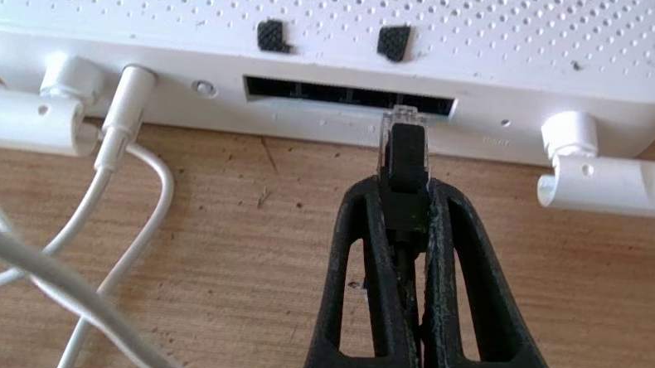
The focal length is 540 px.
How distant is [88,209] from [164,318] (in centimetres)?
3.4

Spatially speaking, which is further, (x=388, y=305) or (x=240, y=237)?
(x=240, y=237)

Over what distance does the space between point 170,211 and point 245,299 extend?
0.04 meters

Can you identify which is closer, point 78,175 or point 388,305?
point 388,305

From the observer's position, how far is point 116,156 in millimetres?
136

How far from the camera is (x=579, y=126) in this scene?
13.8 centimetres

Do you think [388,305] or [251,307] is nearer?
[388,305]

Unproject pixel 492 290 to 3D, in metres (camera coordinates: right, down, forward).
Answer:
(0.029, 0.019, 0.092)

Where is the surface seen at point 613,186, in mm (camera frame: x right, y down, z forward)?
(72, 1, 132)

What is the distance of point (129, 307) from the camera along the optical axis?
0.14 metres

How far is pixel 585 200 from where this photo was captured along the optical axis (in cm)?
13.4

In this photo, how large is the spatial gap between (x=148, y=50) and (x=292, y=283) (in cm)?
7.0

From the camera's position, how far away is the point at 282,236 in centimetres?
15.2

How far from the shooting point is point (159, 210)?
0.15m

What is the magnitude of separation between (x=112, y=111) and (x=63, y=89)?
0.049 ft

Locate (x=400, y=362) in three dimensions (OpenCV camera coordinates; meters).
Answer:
(0.011, 0.027, 0.079)

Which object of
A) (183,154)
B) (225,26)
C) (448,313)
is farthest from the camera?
(183,154)

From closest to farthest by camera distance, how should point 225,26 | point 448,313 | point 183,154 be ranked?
point 448,313, point 225,26, point 183,154

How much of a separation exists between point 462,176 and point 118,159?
9.6 centimetres

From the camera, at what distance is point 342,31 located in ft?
0.46

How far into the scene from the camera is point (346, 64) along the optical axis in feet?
0.45

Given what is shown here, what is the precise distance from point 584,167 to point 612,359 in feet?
0.17

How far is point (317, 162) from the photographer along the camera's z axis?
16.4cm
